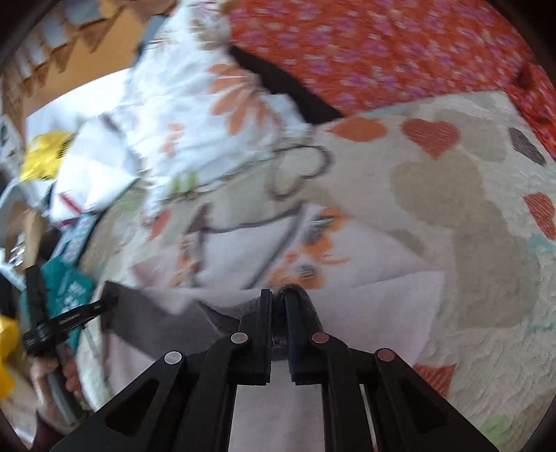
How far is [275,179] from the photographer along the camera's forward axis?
1.026ft

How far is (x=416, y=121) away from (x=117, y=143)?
866 mm

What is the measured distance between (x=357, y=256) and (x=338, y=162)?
0.480ft

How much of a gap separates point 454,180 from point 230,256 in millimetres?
283

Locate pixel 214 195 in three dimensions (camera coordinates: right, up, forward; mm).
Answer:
(-114, 83, 387)

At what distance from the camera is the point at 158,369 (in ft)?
0.214

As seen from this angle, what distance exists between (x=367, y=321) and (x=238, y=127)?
34.0 cm

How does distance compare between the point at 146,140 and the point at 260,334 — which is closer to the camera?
the point at 260,334

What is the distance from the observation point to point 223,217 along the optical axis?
336 mm

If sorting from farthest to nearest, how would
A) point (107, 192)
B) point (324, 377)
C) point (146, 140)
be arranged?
point (107, 192)
point (146, 140)
point (324, 377)

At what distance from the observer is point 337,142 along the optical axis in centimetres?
28.8

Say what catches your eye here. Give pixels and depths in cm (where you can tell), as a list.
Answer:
- hem band (167,320)
- quilt (469,209)
- pink sweater (382,299): 13.9 cm

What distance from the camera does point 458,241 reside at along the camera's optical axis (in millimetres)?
142

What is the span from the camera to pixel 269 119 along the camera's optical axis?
0.332m

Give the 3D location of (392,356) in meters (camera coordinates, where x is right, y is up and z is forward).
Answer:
(0.049, -0.049, 0.069)

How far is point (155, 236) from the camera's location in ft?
1.440

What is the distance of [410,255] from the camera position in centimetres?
16.3

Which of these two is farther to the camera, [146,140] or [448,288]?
[146,140]
